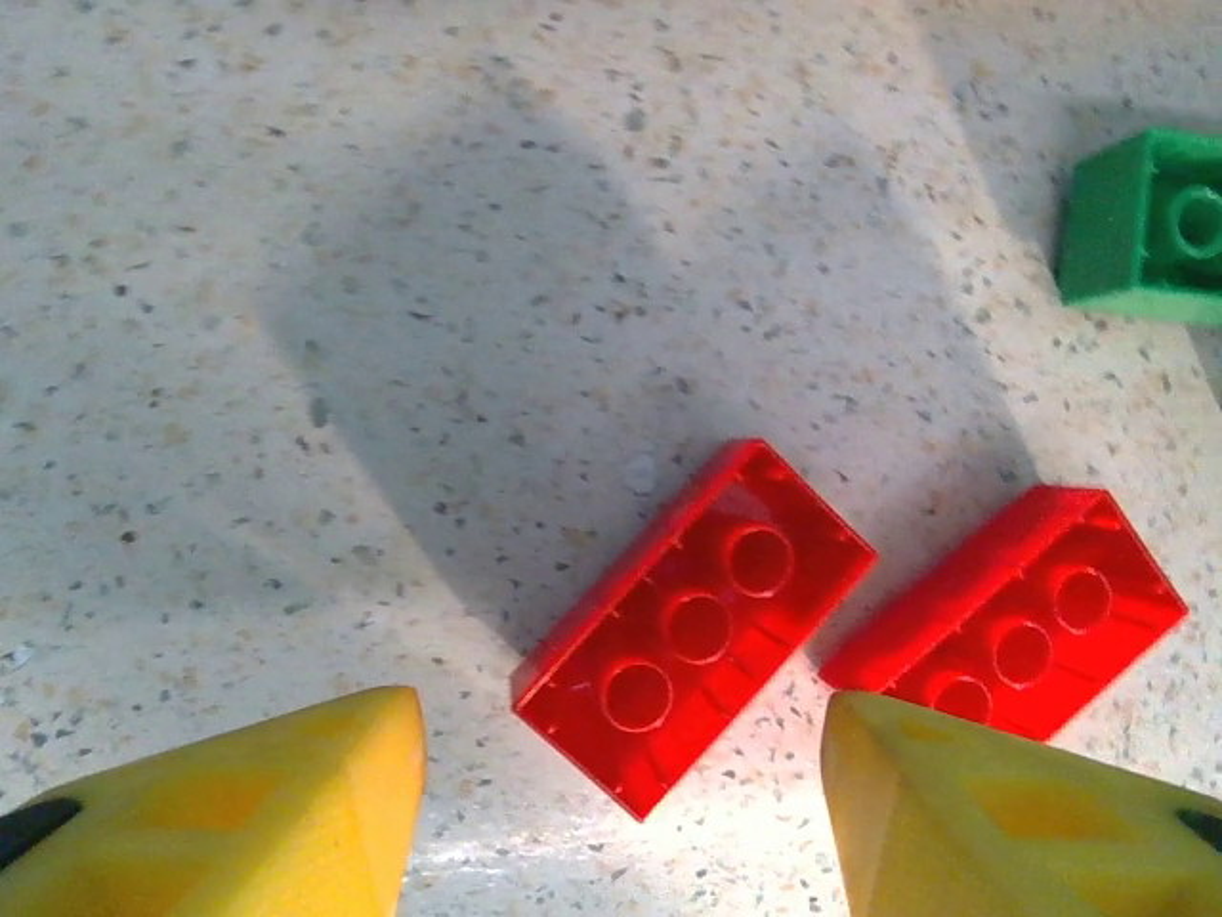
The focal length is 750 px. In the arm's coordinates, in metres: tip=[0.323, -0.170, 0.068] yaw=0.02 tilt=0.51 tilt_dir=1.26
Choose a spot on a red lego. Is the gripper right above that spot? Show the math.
Red lego: at (655, 660)
Going straight down, the gripper lands at: (580, 649)
Gap right in the image ≈ 0.013 m
Gap up in the image ≈ -0.002 m
Image right, in the arm's axes = (cos(yaw), sin(yaw)) = (cos(0.02), sin(0.02)) = (1.000, 0.020)
Image up, in the arm's axes = (-sin(yaw), cos(yaw)) = (-0.020, 1.000)
Move = gap right · image right + gap up · image up = 0.013 · (1.000, 0.020) + (-0.002) · (-0.020, 1.000) = (0.013, -0.002) m
Target = tip + move = (0.323, -0.170) + (0.013, -0.002) = (0.336, -0.172) m
Length of the move = √(0.013² + (-0.002)²) = 0.013 m
Lined up (within 0.02 m)? 0.013 < 0.02, so yes
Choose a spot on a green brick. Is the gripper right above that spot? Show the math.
Green brick: at (1142, 211)
Going straight down, the gripper lands at: (580, 649)
Gap right in the image ≈ 0.106 m
Gap up in the image ≈ 0.082 m
Image right, in the arm's axes = (cos(yaw), sin(yaw)) = (cos(0.02), sin(0.02)) = (1.000, 0.020)
Image up, in the arm's axes = (-sin(yaw), cos(yaw)) = (-0.020, 1.000)
Move = gap right · image right + gap up · image up = 0.106 · (1.000, 0.020) + 0.082 · (-0.020, 1.000) = (0.104, 0.084) m
Target = tip + move = (0.323, -0.170) + (0.104, 0.084) = (0.427, -0.086) m
Length of the move = √(0.104² + 0.084²) = 0.134 m
Lined up (within 0.02 m)? 0.134 ≥ 0.02, so no
